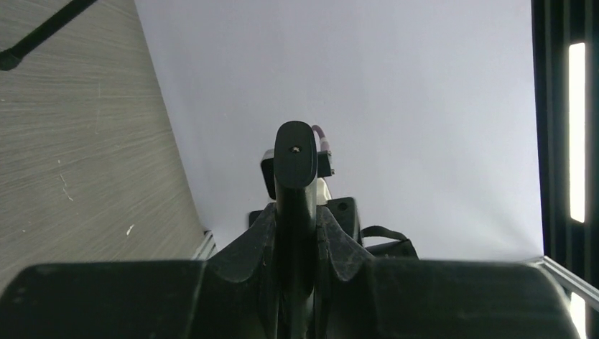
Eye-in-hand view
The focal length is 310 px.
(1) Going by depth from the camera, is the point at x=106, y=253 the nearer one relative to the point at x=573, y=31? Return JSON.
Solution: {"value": true}
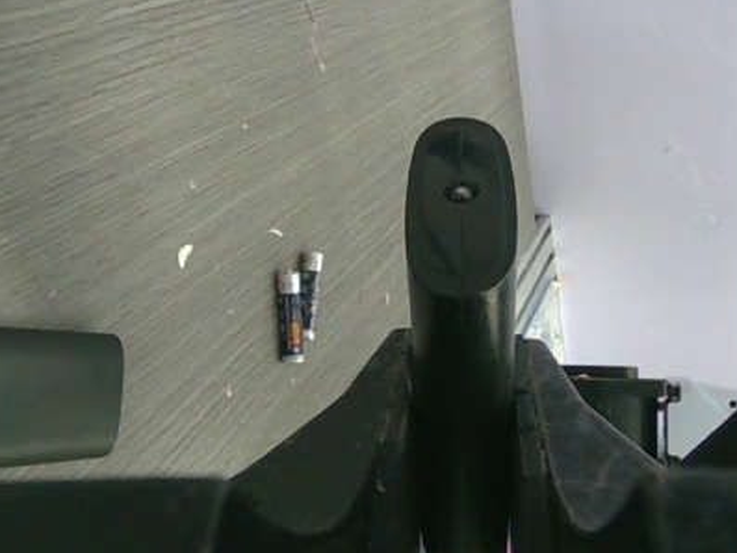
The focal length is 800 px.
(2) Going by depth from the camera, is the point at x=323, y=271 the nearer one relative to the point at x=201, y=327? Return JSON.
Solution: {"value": false}
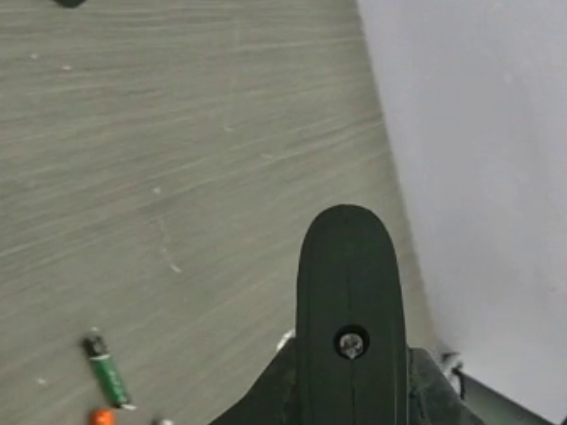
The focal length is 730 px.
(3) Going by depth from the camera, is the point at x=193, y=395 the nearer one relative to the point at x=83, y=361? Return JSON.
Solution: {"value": false}
